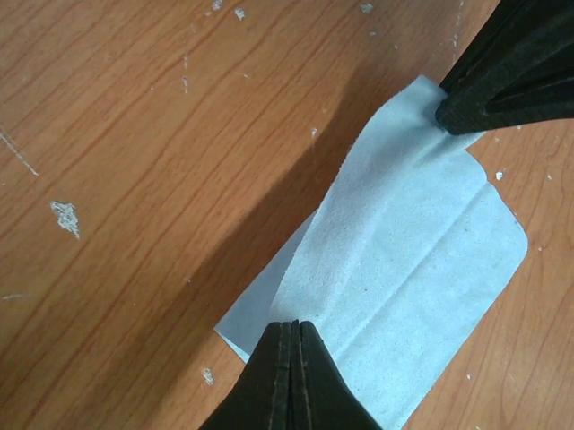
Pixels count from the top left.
**Question:** What depth does the camera see point (282, 338) at?
A. 12.2 cm
B. 18.2 cm
C. 8.1 cm
D. 27.2 cm
**Answer:** C

**Question:** Could you tell me how far apart point (282, 338) and point (202, 266) really are?
A. 11.6 cm
B. 5.3 cm
**Answer:** B

**Question:** Going by depth from the camera, is point (304, 116) the nearer one relative to point (516, 256)?
A. Yes
B. No
**Answer:** A

**Question:** Measure point (304, 116) to point (198, 201), straight line.
A. 1.3 cm
B. 2.7 cm
C. 11.2 cm
D. 5.5 cm
**Answer:** D

